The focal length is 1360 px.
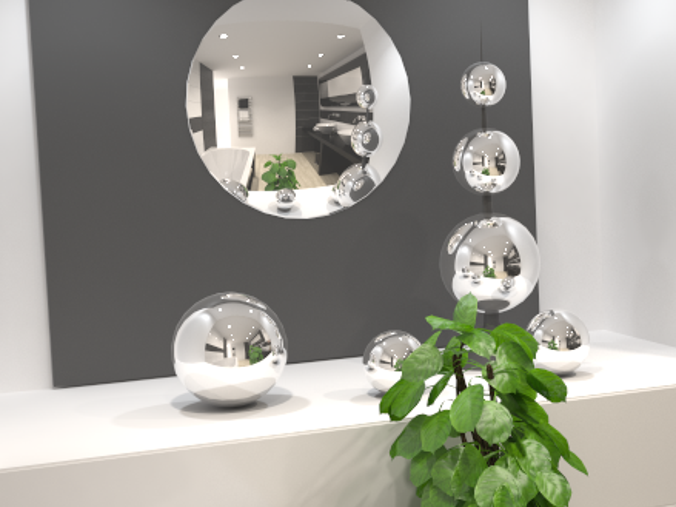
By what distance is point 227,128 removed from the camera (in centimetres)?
357

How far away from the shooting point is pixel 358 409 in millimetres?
3054

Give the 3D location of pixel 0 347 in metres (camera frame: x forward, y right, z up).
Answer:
(3.50, -0.84, -0.23)

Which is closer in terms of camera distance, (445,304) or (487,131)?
(487,131)

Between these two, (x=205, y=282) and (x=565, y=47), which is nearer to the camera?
(x=205, y=282)

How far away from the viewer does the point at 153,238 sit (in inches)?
140

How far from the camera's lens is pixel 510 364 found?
270 centimetres

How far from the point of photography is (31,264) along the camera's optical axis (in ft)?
11.5

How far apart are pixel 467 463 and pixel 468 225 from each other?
0.96m

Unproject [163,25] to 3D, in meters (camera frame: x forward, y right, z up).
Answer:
(3.54, -0.44, 0.58)

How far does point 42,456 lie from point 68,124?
3.35ft

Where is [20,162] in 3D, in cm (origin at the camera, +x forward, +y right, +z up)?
(348, -79, 23)

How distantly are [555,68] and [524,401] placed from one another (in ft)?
4.70

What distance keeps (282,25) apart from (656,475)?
1.50 metres

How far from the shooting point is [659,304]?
145 inches

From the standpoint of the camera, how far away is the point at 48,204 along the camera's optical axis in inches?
137

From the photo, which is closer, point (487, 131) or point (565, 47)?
point (487, 131)

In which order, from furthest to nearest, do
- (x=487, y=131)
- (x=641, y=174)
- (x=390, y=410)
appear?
(x=641, y=174) > (x=487, y=131) > (x=390, y=410)

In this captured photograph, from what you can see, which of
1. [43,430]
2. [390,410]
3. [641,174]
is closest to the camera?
[390,410]

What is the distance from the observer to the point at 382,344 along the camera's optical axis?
313cm

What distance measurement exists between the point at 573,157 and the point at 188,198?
3.73 ft

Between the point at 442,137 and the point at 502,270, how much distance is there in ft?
1.80

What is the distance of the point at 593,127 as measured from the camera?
3.96 m
